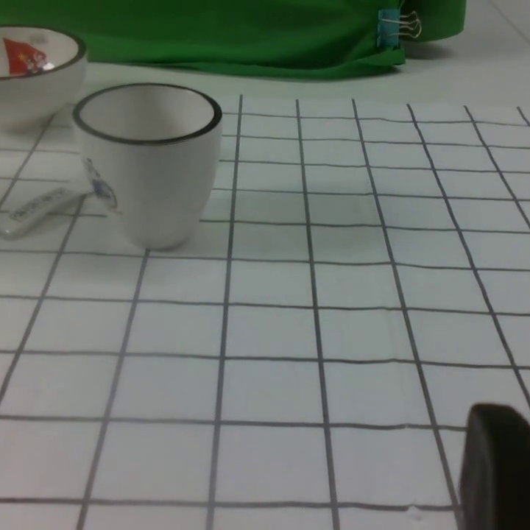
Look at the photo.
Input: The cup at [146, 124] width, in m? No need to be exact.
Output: 0.07
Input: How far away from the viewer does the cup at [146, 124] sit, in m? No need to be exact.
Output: 0.40
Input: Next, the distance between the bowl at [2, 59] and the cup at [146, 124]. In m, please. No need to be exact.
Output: 0.20
